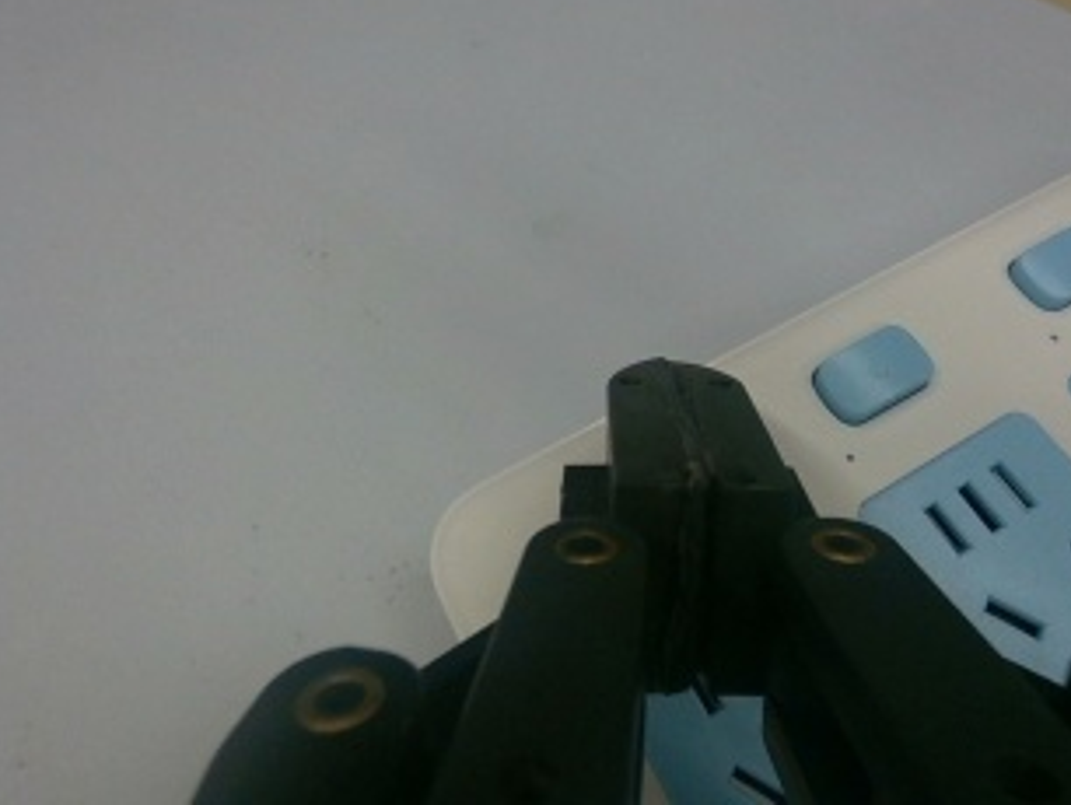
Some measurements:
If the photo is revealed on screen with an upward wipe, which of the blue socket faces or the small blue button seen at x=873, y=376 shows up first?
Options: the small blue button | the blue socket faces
the blue socket faces
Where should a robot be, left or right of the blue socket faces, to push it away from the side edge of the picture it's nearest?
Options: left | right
right
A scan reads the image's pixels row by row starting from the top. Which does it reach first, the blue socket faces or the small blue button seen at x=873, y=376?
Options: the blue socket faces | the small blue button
the small blue button
